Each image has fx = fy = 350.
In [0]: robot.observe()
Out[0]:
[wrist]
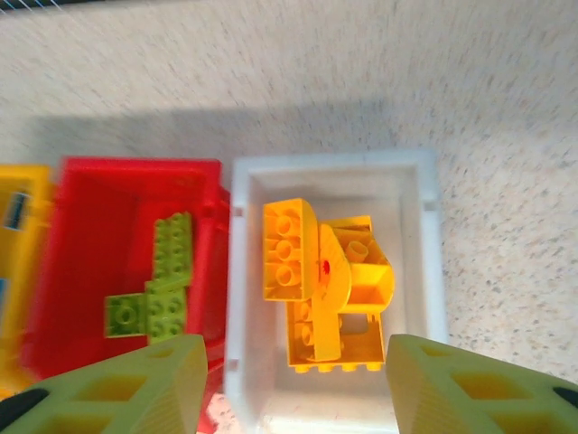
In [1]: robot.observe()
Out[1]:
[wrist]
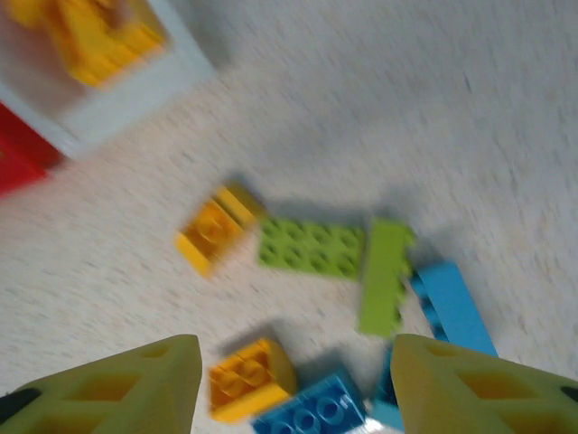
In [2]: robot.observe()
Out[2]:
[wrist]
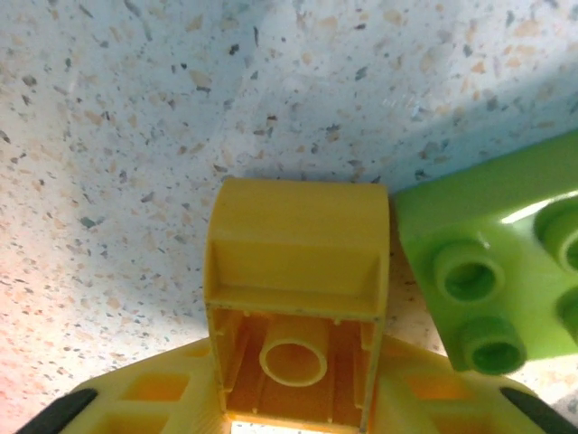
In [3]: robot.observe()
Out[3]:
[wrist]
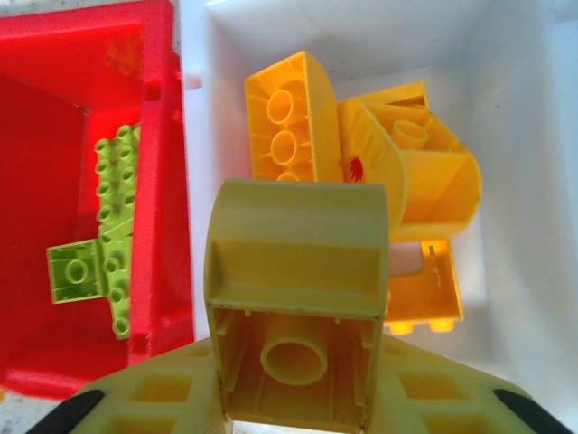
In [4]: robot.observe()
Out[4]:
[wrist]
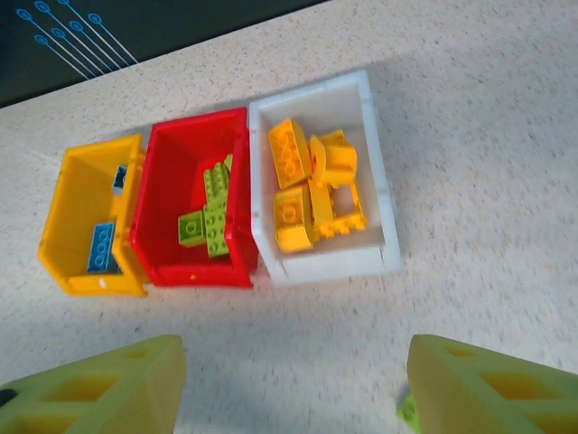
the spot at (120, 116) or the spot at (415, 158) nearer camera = the spot at (415, 158)
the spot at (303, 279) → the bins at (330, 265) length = 3.0 centimeters
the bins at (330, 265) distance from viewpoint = 31.9 centimeters
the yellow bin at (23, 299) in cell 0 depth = 23.3 centimeters
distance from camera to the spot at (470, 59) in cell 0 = 28.9 centimeters
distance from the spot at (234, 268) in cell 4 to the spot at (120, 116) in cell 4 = 36.7 centimeters
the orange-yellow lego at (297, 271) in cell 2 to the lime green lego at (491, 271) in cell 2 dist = 3.2 centimeters
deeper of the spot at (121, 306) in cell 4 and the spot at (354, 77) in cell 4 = the spot at (121, 306) in cell 4
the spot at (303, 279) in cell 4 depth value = 33.0 centimeters
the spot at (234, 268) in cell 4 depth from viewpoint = 34.1 centimeters
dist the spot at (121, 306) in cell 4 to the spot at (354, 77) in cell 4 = 37.4 centimeters
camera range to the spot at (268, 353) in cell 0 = 24.4 centimeters
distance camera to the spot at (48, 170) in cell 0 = 25.0 centimeters
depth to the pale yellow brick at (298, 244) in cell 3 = 6.0 centimeters
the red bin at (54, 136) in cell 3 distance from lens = 20.2 centimeters
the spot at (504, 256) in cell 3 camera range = 13.8 centimeters
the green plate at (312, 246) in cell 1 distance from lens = 21.3 centimeters
